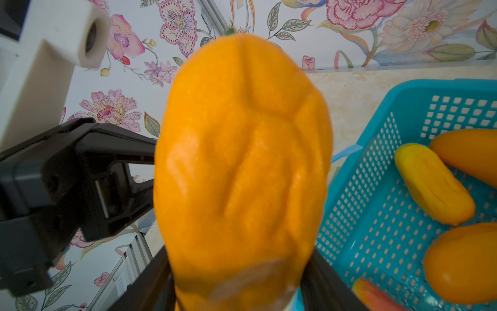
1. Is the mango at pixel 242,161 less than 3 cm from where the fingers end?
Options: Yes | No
No
